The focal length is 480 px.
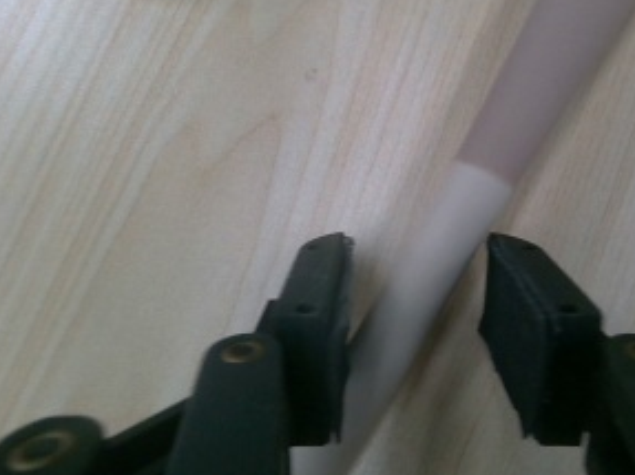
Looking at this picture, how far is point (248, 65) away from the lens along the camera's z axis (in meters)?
0.13

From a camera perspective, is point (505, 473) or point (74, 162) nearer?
point (505, 473)

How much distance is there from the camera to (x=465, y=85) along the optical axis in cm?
11.5

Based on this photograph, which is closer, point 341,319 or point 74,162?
point 341,319

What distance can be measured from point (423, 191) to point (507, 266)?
3.9 centimetres

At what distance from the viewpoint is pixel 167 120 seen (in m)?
0.13

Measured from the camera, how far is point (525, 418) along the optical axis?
0.07 metres

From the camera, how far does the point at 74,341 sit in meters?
0.13

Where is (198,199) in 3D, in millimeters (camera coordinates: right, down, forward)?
(-30, -9, 125)

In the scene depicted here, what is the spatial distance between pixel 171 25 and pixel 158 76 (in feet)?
0.05

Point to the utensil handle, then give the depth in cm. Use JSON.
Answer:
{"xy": [456, 244], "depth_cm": 9.1}

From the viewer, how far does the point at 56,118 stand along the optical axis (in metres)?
0.14

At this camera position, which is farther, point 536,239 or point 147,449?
point 536,239

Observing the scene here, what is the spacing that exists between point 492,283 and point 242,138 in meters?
0.07

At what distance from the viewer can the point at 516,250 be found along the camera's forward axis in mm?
83

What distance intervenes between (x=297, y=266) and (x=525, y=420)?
45 mm

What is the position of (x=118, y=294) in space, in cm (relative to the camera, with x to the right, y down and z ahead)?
(-4.9, 1.4, 12.5)

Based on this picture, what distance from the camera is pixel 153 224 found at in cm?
12.6
